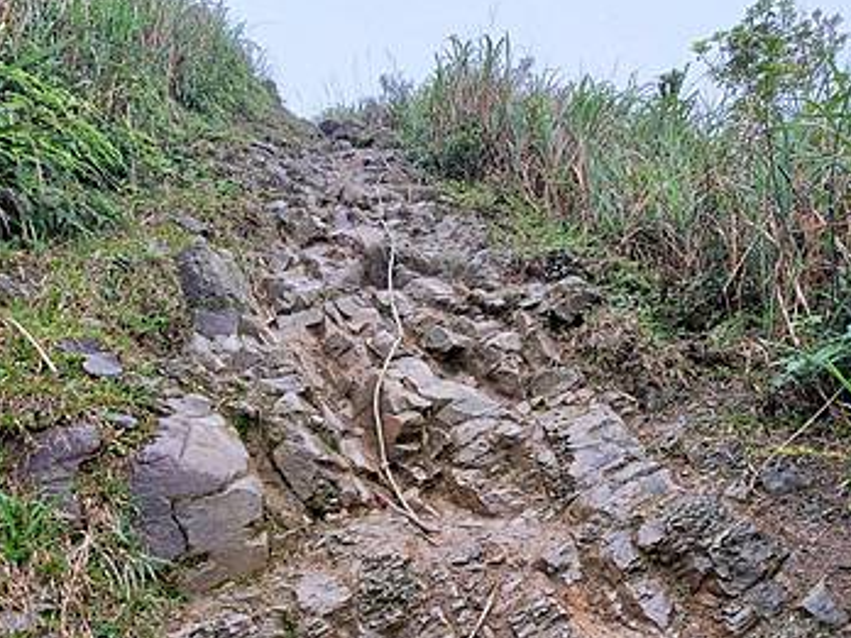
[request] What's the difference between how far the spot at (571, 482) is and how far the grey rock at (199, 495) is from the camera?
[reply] 0.33 m
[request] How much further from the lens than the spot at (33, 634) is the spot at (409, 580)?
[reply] 0.41 m
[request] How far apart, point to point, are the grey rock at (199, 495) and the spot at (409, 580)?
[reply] 0.56 m
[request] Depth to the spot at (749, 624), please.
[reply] 1.86 m
